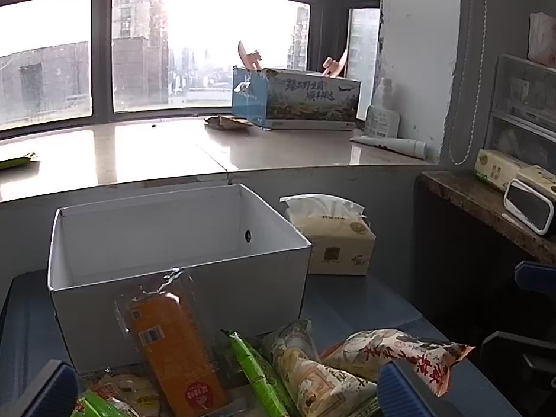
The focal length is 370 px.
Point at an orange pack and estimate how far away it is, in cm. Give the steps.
Position in the image: (159, 318)
Endpoints: (150, 367), (202, 340)
Apparent size = √((202 − 150)² + (367 − 340)²) = 59 px
Real size ≈ 5.6 cm
Distance from the camera = focal length × real size / apparent size = 370 × 5.6 / 59 = 35.1 cm
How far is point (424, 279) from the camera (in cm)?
98.1
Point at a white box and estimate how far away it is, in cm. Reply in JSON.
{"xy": [231, 273], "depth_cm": 39.0}
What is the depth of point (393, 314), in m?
0.495
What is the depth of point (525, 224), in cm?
54.1
